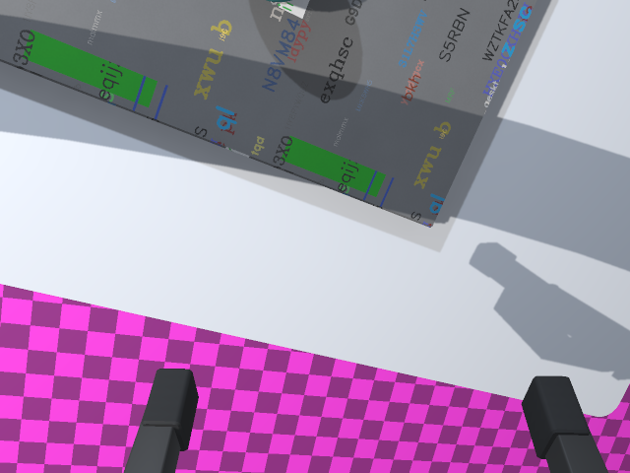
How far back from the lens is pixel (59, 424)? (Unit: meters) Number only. 0.280
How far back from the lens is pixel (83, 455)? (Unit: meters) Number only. 0.288
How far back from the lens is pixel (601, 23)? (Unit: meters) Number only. 0.279
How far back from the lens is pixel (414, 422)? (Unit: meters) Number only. 0.327
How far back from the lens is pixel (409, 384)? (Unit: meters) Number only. 0.318
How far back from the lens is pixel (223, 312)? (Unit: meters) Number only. 0.281
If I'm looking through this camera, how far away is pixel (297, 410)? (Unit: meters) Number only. 0.307
